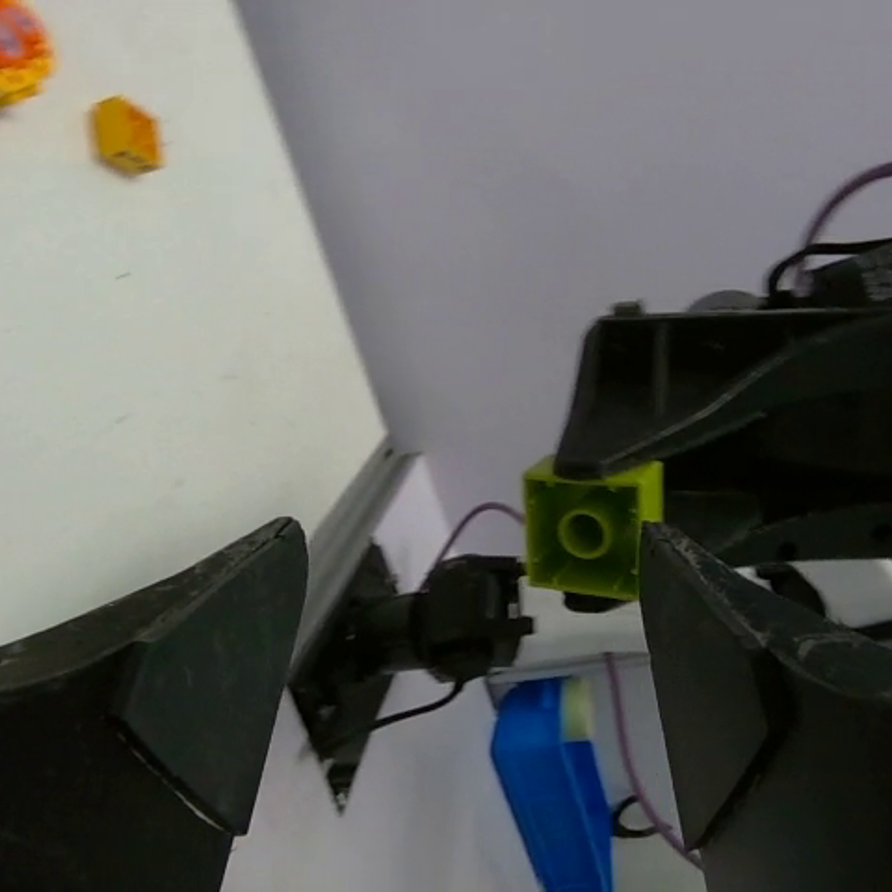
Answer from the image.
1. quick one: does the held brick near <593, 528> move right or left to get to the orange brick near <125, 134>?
left
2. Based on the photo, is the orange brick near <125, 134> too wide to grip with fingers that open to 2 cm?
yes
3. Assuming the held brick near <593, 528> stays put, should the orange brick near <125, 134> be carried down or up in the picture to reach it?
down
